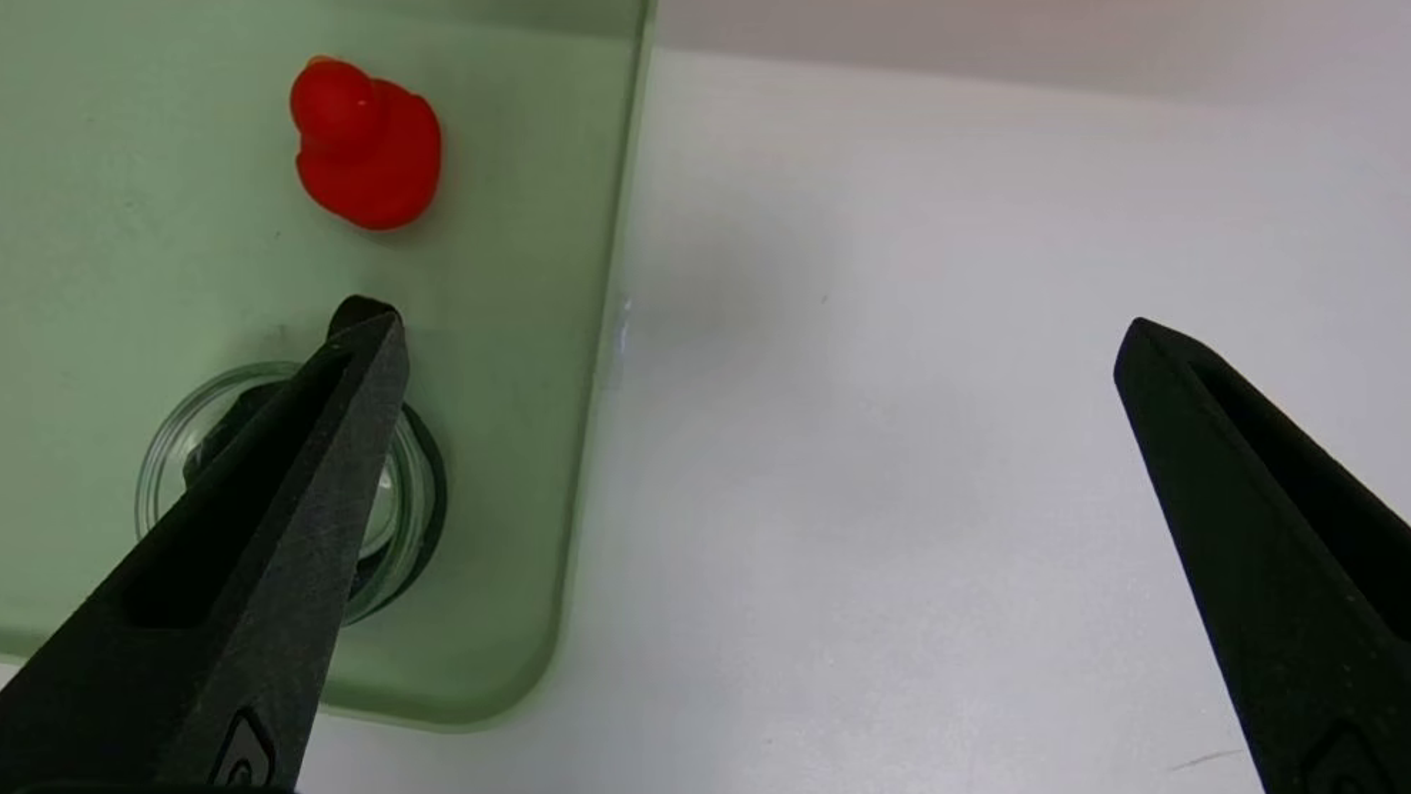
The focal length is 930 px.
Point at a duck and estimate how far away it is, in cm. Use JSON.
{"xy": [367, 146], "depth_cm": 27.8}
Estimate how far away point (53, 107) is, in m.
0.315
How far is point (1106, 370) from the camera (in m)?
0.295
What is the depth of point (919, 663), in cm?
28.8
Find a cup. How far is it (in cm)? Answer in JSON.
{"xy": [414, 486], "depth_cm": 25.4}
